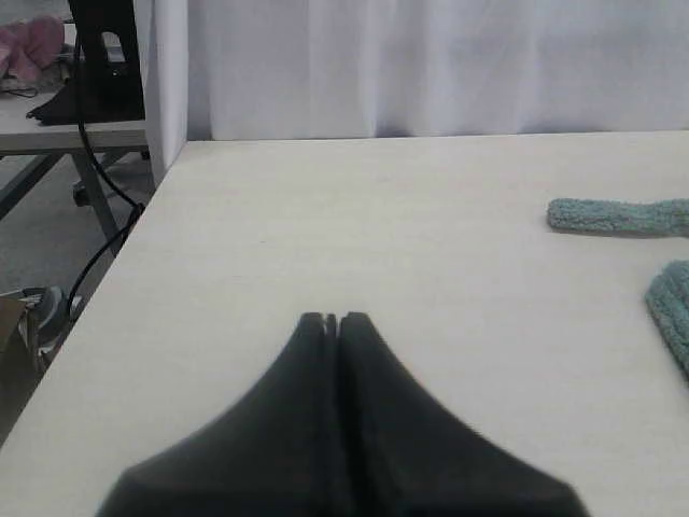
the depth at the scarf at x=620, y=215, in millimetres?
I'd estimate 469 mm.
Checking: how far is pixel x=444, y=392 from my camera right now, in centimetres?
Around 33.5 cm.
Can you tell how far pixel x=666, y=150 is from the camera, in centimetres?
It's roughly 61.2 cm from the lens.
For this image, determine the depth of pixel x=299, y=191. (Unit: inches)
It's about 22.5 in away.
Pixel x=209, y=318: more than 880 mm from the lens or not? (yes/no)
No
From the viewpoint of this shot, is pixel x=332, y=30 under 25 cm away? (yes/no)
No
